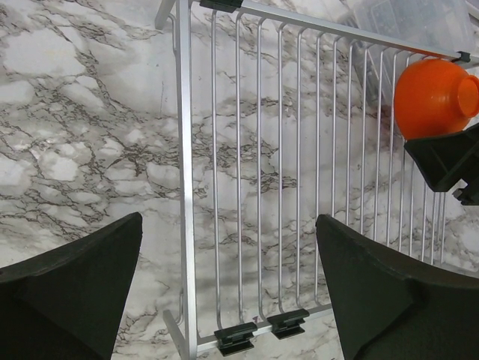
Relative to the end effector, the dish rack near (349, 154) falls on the right.
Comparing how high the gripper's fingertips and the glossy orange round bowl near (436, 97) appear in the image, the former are lower.
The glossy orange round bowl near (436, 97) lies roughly 314 mm from the fingertips.
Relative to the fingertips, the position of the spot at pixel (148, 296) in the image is lower.
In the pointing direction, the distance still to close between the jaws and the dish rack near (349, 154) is 207 mm.
